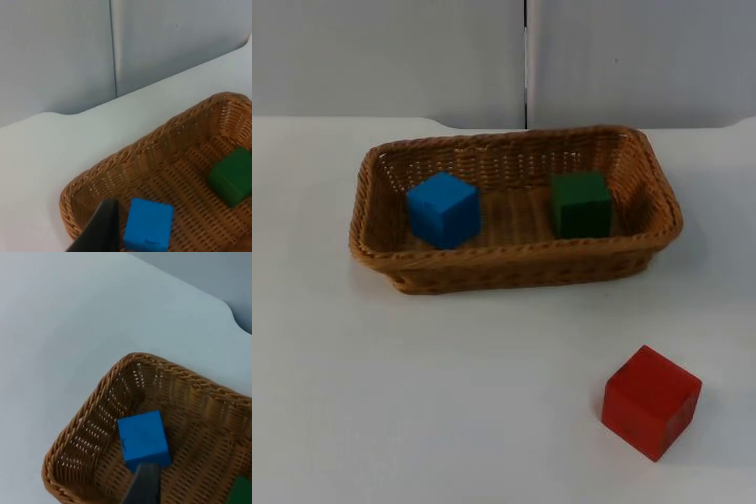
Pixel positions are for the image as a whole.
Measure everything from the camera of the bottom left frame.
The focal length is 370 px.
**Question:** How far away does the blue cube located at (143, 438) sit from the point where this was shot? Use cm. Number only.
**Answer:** 39.6

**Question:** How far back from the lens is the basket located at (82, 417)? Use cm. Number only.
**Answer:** 42.0

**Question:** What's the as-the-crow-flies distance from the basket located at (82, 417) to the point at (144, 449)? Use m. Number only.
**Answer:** 0.081

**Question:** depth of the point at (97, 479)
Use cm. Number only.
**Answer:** 43.4

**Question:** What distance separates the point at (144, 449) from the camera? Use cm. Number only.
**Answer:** 38.9

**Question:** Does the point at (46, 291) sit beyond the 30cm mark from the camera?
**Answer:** yes

